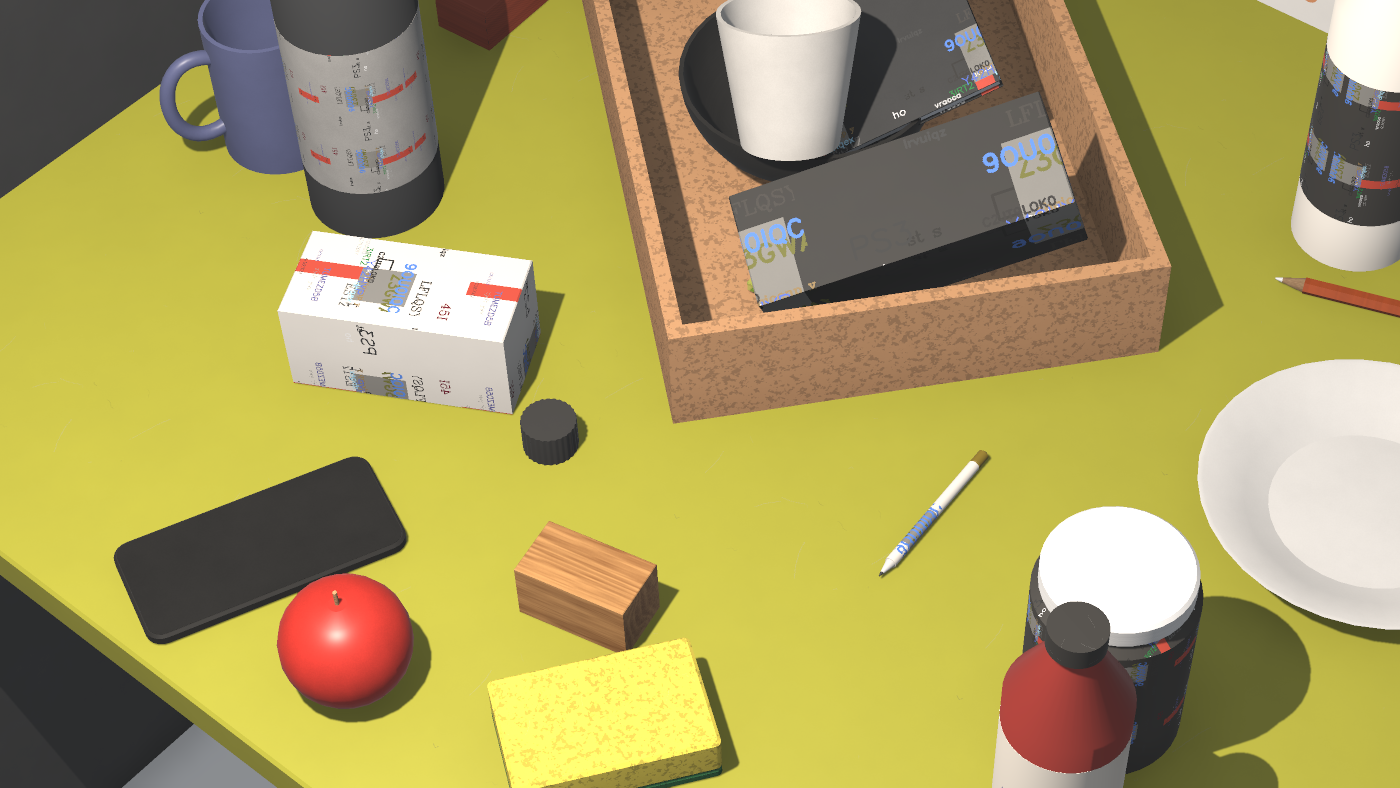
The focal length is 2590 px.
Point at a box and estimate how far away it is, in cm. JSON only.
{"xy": [912, 211], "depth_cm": 151.8}
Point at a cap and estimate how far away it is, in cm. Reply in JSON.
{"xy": [549, 431], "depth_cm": 152.2}
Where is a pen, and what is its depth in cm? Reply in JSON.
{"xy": [934, 511], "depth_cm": 149.3}
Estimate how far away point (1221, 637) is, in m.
1.437
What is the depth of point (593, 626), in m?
1.434
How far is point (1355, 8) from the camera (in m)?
1.487
